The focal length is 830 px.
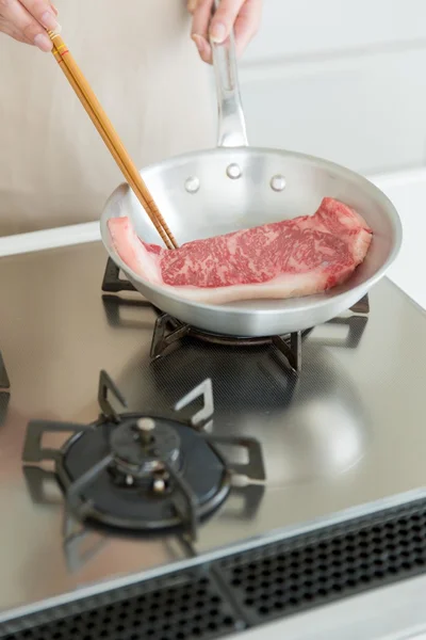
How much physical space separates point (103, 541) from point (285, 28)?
1.31 m

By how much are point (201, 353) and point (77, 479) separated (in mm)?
235

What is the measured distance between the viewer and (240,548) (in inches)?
23.5

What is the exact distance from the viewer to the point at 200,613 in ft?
1.84

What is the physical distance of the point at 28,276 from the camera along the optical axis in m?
0.93

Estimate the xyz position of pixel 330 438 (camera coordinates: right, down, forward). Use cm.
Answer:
(10, 10, 70)

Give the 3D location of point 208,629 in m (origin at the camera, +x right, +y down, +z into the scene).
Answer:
(0.00, 0.20, 0.55)

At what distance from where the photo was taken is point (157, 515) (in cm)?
60

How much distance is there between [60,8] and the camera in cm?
116

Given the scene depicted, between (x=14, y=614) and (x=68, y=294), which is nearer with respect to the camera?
(x=14, y=614)

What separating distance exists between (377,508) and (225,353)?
0.24m

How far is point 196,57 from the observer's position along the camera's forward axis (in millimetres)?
1230

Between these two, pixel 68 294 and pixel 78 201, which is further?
pixel 78 201

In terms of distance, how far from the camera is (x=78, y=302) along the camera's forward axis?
2.91ft

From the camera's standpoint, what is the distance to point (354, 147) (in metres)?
1.89

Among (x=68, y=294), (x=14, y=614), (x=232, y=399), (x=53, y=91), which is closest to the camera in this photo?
(x=14, y=614)

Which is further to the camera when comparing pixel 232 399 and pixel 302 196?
pixel 302 196

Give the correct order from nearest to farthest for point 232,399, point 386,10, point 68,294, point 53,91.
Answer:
point 232,399, point 68,294, point 53,91, point 386,10

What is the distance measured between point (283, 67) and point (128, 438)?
125cm

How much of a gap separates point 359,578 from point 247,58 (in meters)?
1.28

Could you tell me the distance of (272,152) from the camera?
96cm

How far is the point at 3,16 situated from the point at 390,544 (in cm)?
65

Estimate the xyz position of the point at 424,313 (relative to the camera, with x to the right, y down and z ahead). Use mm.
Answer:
(224, -7, 883)
